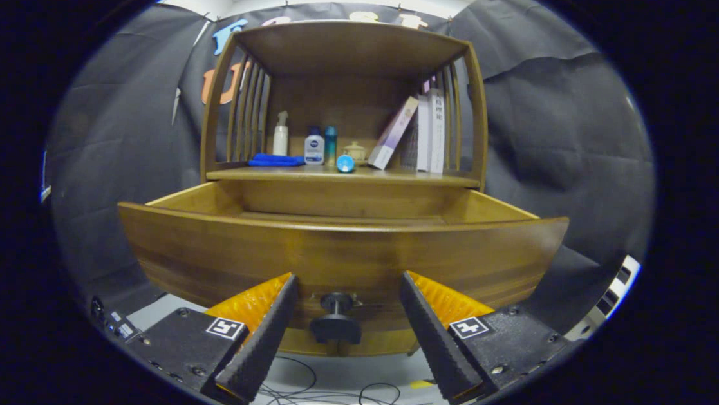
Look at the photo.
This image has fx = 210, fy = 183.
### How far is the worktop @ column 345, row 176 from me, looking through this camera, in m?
Depth: 0.341 m.

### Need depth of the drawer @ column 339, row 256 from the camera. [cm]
Estimated at 14.8 cm.

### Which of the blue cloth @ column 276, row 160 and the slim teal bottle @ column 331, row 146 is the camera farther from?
That's the slim teal bottle.

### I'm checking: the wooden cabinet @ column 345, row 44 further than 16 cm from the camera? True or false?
true

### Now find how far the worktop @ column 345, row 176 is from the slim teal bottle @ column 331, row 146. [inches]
Straight line: 13.3 in.

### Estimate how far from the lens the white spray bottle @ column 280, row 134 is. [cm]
Estimated at 58.3 cm.

